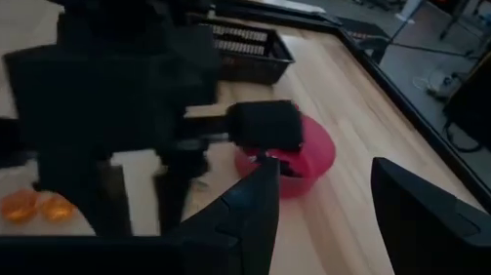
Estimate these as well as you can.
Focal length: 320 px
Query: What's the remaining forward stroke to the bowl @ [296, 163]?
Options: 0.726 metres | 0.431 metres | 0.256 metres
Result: 0.256 metres
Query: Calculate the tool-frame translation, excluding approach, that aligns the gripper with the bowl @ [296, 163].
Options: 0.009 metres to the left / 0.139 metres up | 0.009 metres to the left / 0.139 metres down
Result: 0.009 metres to the left / 0.139 metres down
